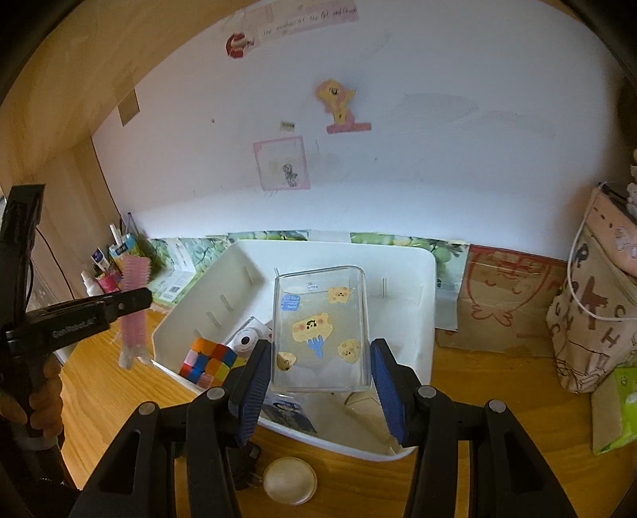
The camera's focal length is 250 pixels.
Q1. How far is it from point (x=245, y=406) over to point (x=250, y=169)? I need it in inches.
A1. Somewhere around 12.2 inches.

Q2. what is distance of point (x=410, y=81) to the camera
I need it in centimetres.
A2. Maybe 17.0 centimetres.

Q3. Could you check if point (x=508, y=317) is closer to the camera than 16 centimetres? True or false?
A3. false

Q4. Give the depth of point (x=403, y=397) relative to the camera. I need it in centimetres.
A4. Maybe 7.1 centimetres.

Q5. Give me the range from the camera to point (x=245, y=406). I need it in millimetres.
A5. I'd say 70 millimetres.

